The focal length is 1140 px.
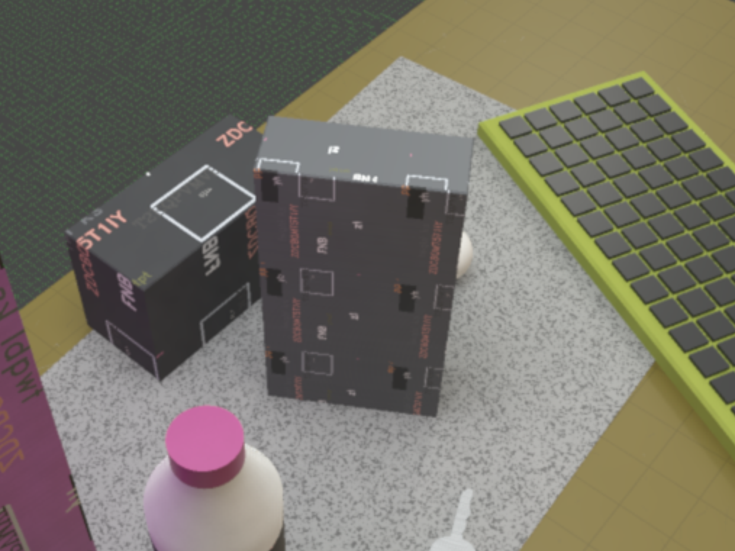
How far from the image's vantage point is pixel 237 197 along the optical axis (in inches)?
24.16

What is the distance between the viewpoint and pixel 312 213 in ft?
1.68

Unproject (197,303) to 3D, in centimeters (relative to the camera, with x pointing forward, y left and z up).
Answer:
(61.7, 9.2, -1.5)

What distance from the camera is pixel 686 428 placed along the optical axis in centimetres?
62.1

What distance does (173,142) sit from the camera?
6.082 ft

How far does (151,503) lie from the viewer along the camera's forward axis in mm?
457

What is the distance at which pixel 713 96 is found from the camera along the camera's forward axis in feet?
2.64

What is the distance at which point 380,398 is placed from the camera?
61.1cm

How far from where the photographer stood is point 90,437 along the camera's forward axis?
60.4cm

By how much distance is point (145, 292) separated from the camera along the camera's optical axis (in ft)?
1.88

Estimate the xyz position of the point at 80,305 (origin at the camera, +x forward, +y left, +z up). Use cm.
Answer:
(66.4, 16.8, -1.7)
